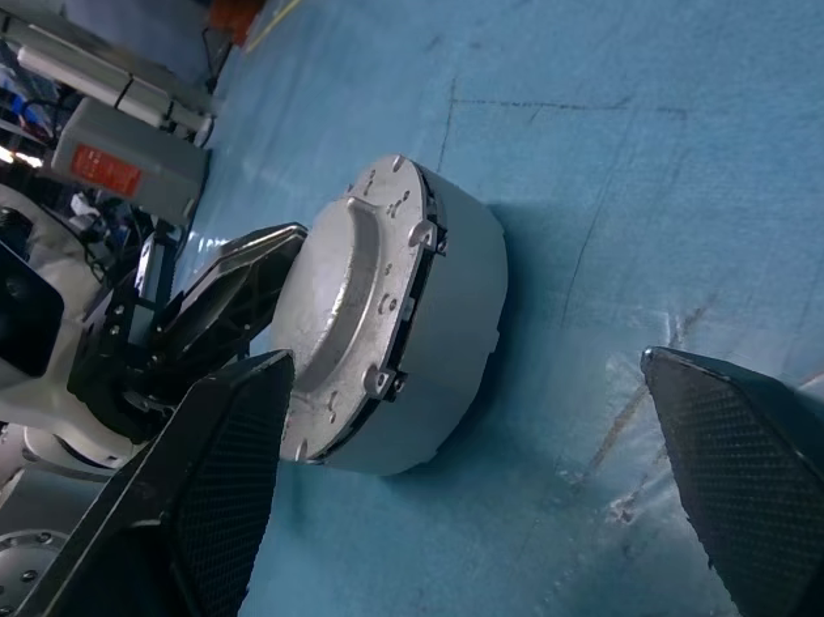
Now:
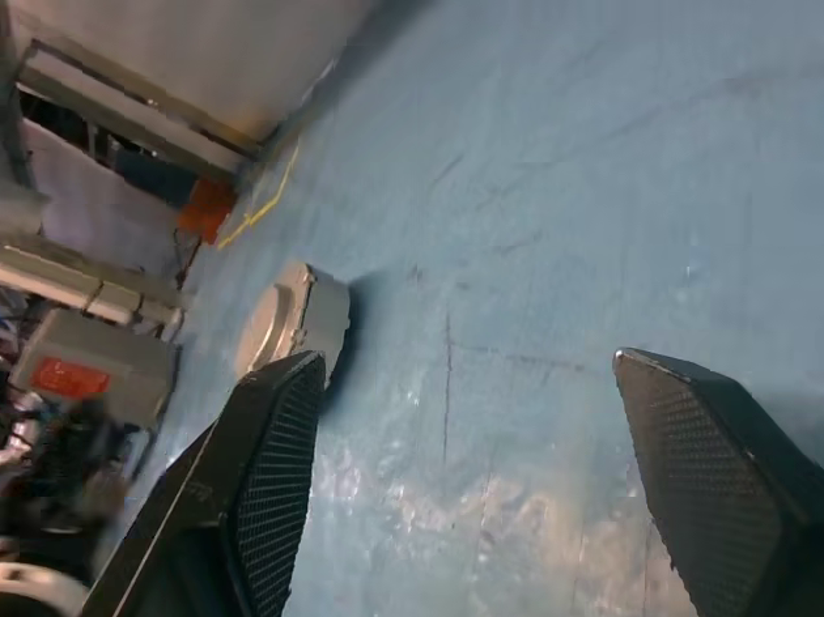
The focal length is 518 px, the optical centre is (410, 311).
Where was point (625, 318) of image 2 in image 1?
[616, 51]
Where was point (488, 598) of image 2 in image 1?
hidden
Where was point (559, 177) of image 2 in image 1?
out of view
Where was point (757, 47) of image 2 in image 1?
out of view
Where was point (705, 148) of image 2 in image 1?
out of view
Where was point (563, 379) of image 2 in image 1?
[546, 116]
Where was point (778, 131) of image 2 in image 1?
out of view
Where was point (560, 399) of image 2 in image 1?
[540, 133]
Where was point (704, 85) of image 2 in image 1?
out of view
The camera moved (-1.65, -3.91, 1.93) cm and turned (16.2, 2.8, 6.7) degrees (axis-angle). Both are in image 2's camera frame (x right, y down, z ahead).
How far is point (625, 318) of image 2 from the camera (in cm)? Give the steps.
Same point in image 1: (616, 51)
Lens distortion: small
Corrected for the turn = (616, 51) rotated by (-16.2, -2.8, -6.7) degrees = (549, 200)
Shift in y = 200 − 318 = -118 px
Pixels from centre = 200 − 311 = -111 px
Depth = (focal length × move down − pixels from centre × move ahead) / shift = (518 × (-3.91) − (-111) × 1.93) / (-118) = (-2025.38 − (-214.23)) / (-118) = -1811.15 / (-118) = 15.3 cm
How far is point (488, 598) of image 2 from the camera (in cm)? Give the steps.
Same point in image 1: hidden, so can't triangulate
Estimated depth ≈ 14.9 cm
